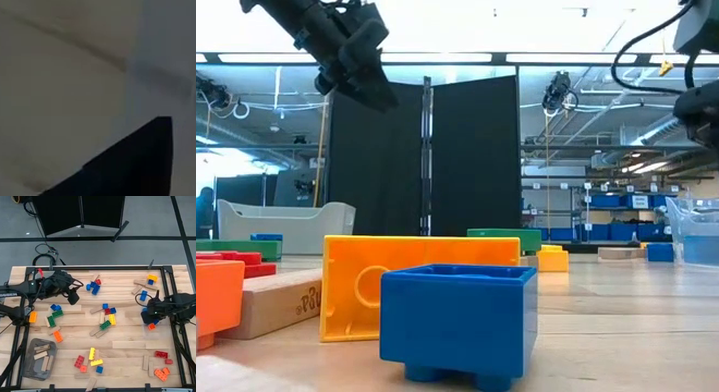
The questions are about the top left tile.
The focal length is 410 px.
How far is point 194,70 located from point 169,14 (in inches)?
1.04

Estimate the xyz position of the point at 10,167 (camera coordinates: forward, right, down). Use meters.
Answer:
(0.245, -0.044, 0.037)

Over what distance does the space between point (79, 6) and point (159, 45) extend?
42mm

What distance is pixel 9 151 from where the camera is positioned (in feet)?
0.791

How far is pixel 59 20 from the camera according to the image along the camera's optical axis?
19.8 centimetres

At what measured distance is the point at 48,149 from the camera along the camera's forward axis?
0.744 ft

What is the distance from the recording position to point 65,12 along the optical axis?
0.195 m

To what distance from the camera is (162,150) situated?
9.1 centimetres

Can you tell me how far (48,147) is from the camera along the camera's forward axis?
227 mm

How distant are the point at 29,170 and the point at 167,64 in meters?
0.104

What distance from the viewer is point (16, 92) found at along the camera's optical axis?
0.739 feet

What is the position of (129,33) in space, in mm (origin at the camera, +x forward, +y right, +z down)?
(181, 14, -29)

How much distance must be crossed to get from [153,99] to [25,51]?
69 mm

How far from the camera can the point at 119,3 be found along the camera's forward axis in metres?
0.179

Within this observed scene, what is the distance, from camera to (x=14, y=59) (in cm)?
21.9

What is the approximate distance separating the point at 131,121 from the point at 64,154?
0.045m

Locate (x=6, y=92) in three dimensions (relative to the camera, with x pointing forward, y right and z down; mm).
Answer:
(229, -44, -3)

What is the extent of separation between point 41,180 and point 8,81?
2.18 inches
